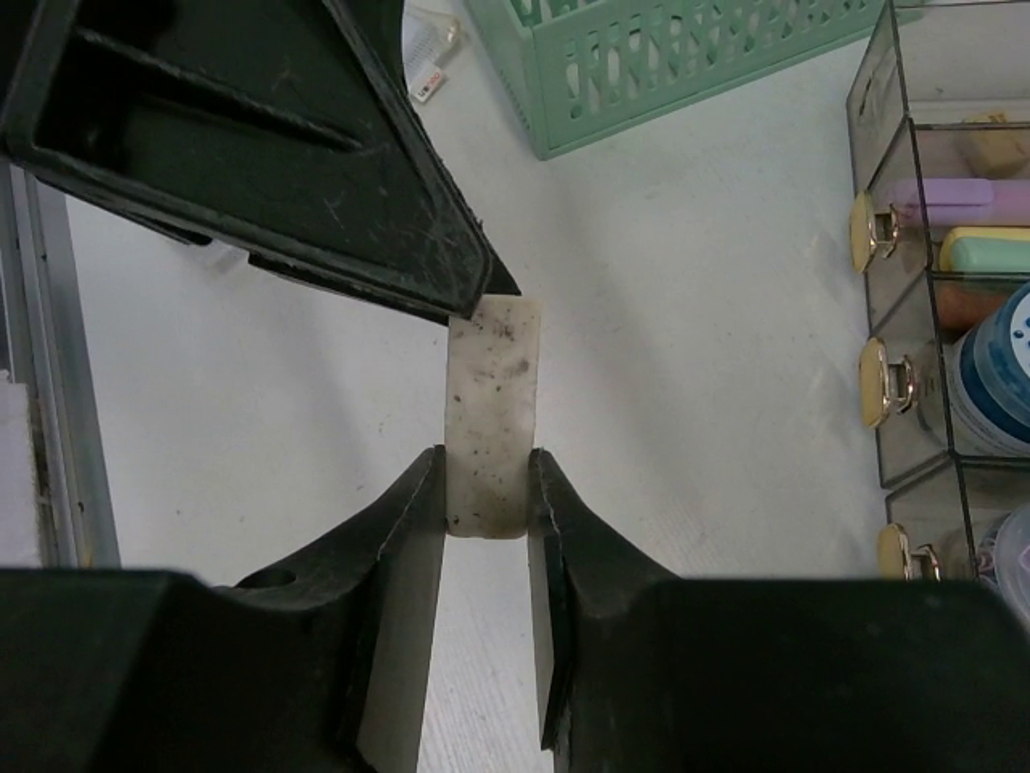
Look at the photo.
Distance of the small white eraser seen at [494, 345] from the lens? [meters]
The small white eraser seen at [494, 345] sits about 0.149 meters away.
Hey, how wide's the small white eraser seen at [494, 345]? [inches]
It measures about 0.8 inches.
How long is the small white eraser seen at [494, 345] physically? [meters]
Around 0.056 meters, longest side.
